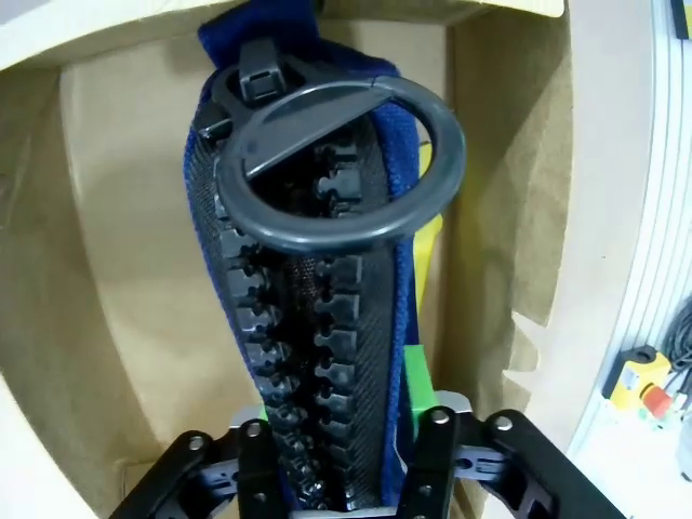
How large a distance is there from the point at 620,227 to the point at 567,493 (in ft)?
0.634

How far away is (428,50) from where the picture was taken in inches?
5.77

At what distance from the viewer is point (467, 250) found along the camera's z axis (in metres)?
0.162

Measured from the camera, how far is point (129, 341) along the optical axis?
182 mm

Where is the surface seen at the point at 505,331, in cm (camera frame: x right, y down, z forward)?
(5.8, 2.4, 13.4)

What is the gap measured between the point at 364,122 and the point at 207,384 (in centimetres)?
17.9

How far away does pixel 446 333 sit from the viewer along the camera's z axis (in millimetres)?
198

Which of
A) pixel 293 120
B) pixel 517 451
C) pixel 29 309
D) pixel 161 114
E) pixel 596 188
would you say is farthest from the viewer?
pixel 596 188

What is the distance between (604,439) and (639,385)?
13.3 cm

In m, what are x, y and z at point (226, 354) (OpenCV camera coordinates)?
(-0.063, 0.046, 0.193)

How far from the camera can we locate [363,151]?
0.068 meters

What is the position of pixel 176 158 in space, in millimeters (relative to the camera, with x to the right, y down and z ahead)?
(-73, -46, 152)

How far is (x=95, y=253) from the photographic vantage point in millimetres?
161

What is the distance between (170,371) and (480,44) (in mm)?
214

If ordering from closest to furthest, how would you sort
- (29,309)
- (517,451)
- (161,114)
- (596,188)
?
1. (517,451)
2. (29,309)
3. (161,114)
4. (596,188)

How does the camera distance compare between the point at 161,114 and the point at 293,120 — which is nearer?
the point at 293,120

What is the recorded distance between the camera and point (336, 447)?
8.4cm

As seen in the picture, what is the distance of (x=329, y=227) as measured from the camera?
0.201 feet

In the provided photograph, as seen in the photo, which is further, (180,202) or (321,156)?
(180,202)

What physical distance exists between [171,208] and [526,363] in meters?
0.157

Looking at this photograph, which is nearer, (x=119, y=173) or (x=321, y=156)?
(x=321, y=156)

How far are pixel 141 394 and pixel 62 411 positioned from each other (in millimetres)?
74

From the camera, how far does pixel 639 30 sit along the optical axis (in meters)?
0.152
